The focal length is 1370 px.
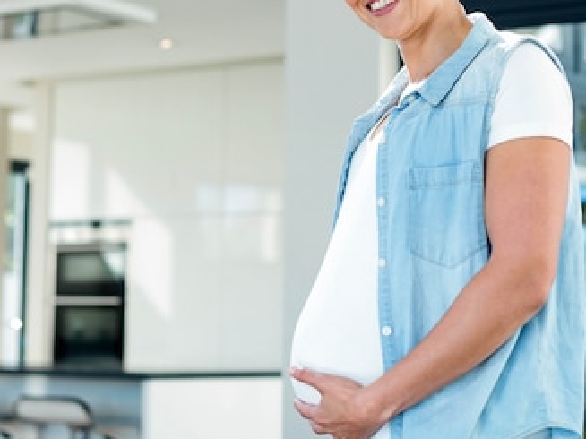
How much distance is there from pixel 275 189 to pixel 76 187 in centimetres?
154

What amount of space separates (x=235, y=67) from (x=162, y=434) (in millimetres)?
3258

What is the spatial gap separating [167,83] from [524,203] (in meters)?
7.39

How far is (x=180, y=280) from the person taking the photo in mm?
8392

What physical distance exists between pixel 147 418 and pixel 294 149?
6.33 ft

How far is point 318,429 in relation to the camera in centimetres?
136

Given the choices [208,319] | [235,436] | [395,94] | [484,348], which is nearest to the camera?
[484,348]

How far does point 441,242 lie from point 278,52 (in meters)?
6.72

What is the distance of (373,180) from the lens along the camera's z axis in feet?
4.54

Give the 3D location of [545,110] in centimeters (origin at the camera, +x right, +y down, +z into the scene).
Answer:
(24, -10, 129)

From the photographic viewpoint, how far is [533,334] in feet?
4.30

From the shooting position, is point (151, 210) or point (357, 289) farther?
point (151, 210)

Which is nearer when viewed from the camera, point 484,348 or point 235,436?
point 484,348

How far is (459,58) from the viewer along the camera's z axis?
1.37 meters

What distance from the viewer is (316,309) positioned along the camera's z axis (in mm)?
1419

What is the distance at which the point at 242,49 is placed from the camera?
26.0ft

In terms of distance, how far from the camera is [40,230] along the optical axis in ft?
29.5

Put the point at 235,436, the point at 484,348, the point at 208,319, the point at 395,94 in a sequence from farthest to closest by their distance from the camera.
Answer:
the point at 208,319 > the point at 235,436 > the point at 395,94 > the point at 484,348

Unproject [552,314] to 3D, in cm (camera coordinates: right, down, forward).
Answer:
(25, 9, 133)

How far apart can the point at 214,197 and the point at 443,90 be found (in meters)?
6.97

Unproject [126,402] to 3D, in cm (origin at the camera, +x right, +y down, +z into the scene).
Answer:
(-69, 76, 570)

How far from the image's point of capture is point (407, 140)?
53.2 inches

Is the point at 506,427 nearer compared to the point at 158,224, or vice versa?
the point at 506,427
